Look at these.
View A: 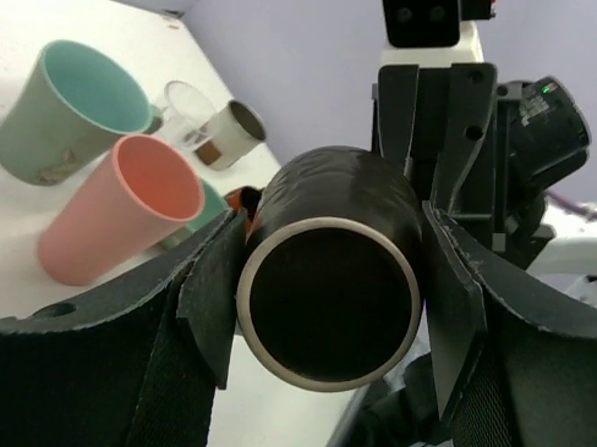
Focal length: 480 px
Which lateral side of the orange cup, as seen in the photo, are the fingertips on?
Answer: Right
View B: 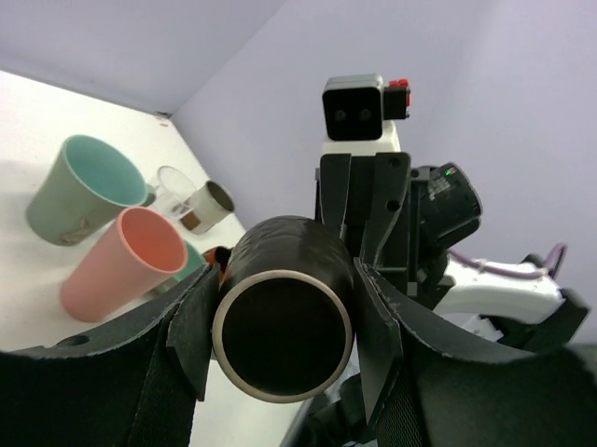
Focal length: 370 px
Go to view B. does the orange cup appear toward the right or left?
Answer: Left
